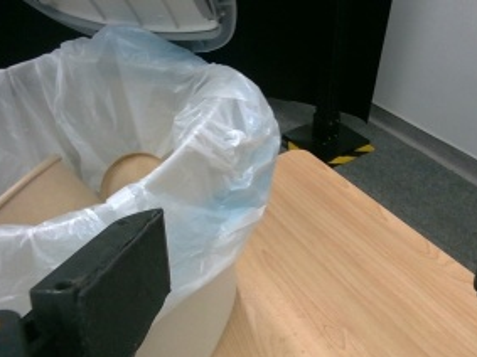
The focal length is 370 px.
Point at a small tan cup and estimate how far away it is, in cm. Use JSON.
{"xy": [135, 164], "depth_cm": 27.5}
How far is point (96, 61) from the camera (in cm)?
28.4
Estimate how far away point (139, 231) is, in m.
0.08
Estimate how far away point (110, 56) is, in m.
0.28
